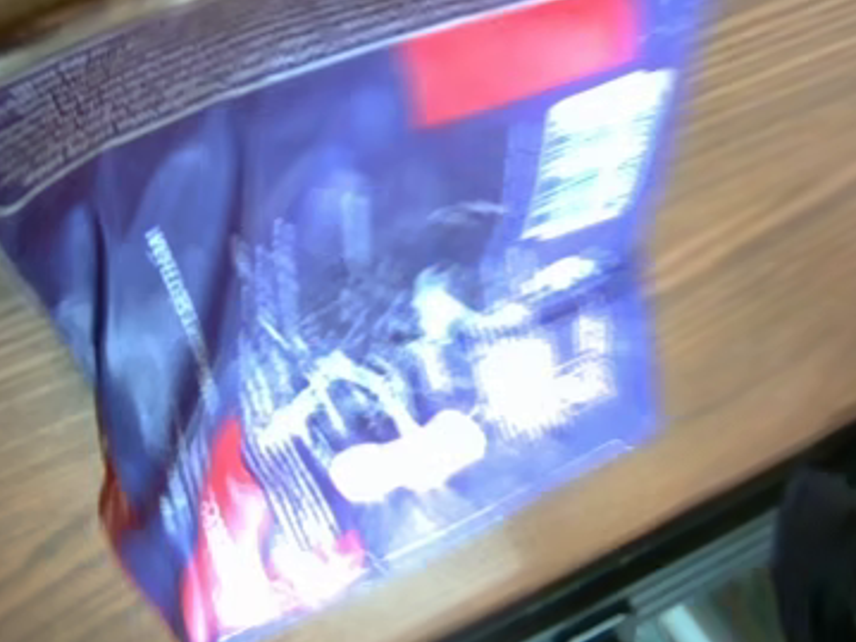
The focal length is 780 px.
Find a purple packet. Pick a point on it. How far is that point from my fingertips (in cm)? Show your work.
Where the fingertips would meet: pixel (346, 508), depth ≈ 9.5 cm
Purple packet: pixel (315, 161), depth ≈ 11.9 cm
Forward = object depth - fingertip depth = 11.9 - 9.5 = 2.4 cm
Right of the fingertips ≈ -0.5 cm
Down from the fingertips ≈ -4.5 cm
Distance = √(forward² + right² + down²) = √(2.4² + (-0.5)² + (-4.5)²) = 5.1 cm
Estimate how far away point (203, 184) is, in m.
0.12
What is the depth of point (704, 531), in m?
0.39
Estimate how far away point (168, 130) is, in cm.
11.1
